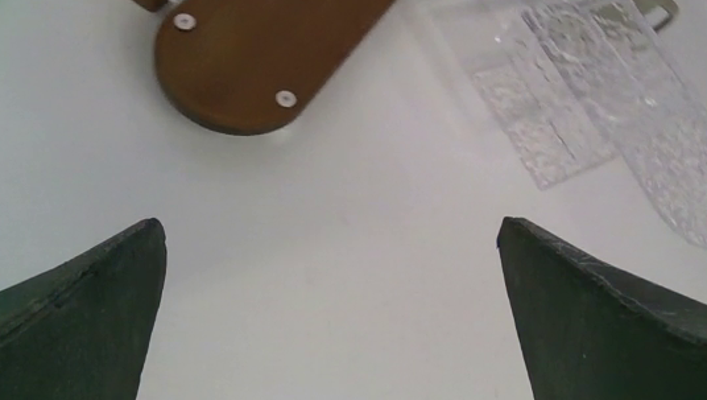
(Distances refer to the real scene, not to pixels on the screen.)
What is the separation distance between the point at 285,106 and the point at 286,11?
7.5 centimetres

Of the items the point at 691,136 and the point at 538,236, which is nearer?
the point at 538,236

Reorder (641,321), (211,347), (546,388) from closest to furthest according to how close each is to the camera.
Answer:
(641,321) < (546,388) < (211,347)

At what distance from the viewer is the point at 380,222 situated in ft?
1.163

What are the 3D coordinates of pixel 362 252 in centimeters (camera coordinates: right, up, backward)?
(0.5, -3.1, -34.3)

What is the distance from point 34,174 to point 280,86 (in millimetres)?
145

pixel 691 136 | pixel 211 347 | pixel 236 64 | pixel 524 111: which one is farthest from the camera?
pixel 691 136

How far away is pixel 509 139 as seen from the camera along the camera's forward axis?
41.2 cm

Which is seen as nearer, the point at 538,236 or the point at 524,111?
the point at 538,236

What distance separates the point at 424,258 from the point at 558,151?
0.146 meters

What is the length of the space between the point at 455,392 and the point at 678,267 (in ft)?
0.669

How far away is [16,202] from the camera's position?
0.293 m

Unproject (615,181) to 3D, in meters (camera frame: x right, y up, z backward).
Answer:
(0.195, 0.014, -0.427)

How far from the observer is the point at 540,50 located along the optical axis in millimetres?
354

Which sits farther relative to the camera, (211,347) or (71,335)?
(211,347)

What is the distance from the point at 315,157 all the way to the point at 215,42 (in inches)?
3.69

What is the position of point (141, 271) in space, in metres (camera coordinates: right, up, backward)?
(-0.049, -0.016, -0.130)

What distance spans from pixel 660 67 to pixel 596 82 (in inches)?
2.21

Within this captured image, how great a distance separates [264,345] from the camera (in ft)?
1.001

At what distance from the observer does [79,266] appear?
108mm

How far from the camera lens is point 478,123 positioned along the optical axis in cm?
40.9

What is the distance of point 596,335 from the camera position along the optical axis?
0.097 m

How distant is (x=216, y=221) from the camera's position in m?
0.323
